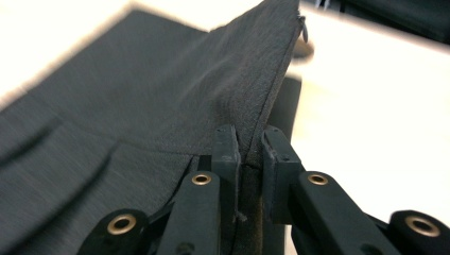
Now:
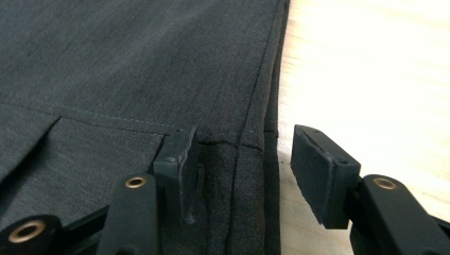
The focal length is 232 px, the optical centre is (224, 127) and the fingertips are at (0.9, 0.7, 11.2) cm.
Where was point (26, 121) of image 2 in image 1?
[97, 145]
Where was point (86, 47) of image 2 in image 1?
[150, 96]
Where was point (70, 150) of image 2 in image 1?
[123, 168]
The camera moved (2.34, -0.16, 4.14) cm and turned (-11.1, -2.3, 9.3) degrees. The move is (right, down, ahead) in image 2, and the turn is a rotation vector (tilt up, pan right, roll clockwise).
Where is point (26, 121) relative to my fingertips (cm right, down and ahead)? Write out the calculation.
In image 1: (97, 145)
Lens distortion: small
Corrected for the turn = (97, 145) rotated by (11.1, 2.3, -9.3) degrees = (110, 119)
Disparity in x = 110 - 26 = 84 px
Pixels from centre = 110 - 224 = -114 px
Depth = (focal length × move right - pixels from centre × move ahead) / disparity = (232 × 2.34 - (-114) × 4.14) / 84 = (542.88 - (-471.96)) / 84 = 1014.84 / 84 = 12.1 cm
Right of the camera ≈ -10.5 cm
Down from the camera ≈ -0.3 cm
Offset = (right, down, depth) - fingertips = (-10.5, -0.3, 12.1) - (0.9, 0.7, 11.2) = (-11.4, -1.0, 0.9) cm
Between the fingers? no
